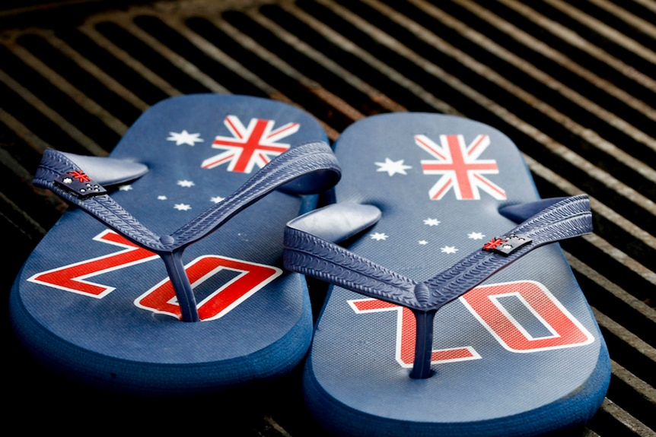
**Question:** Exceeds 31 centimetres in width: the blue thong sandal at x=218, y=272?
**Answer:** no

